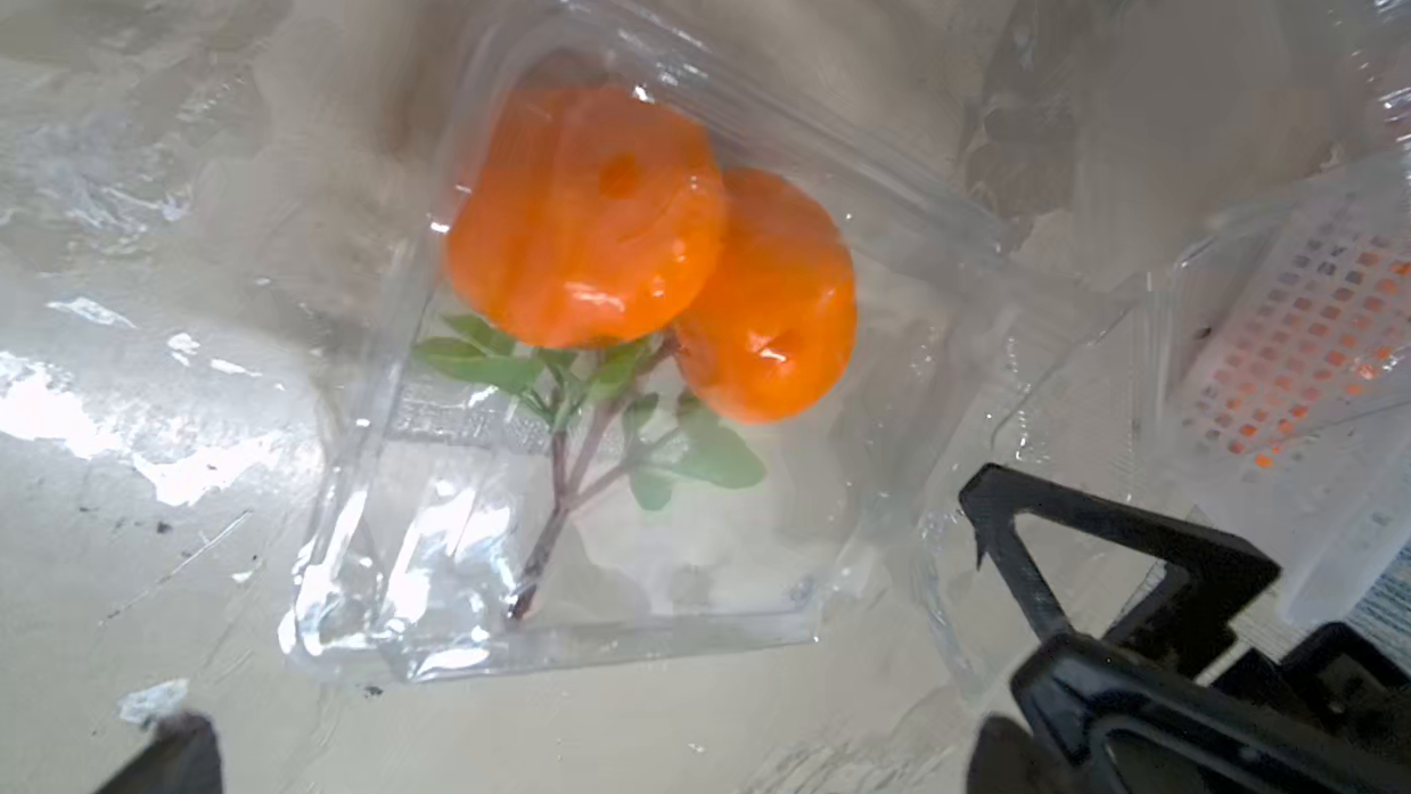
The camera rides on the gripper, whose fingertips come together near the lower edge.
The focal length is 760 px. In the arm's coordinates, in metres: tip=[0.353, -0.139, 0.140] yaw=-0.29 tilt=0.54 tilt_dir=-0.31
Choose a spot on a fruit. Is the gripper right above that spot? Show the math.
Fruit: at (582, 217)
Going straight down, the gripper lands at: (345, 325)
Error right in the image ≈ 0.044 m
Error up in the image ≈ 0.032 m
Image right, in the arm's axes = (cos(yaw), sin(yaw)) = (cos(-0.29), sin(-0.29)) = (0.958, -0.286)
Image up, in the arm's axes = (-sin(yaw), cos(yaw)) = (0.286, 0.958)
Move = error right · image right + error up · image up = 0.044 · (0.958, -0.286) + 0.032 · (0.286, 0.958) = (0.051, 0.018) m
Goal = tip + move = (0.353, -0.139) + (0.051, 0.018) = (0.404, -0.121) m
Distance to move = √(0.051² + 0.018²) = 0.054 m
Lined up (within 0.02 m)? 0.054 ≥ 0.02, so no
